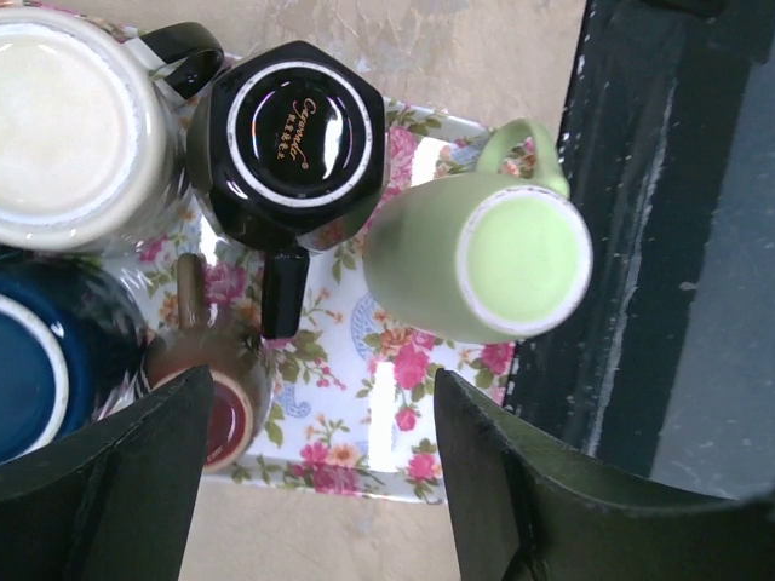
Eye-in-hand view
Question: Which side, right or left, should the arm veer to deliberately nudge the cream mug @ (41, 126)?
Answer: Left.

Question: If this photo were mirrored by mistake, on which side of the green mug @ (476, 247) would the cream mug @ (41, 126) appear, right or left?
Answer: Right.

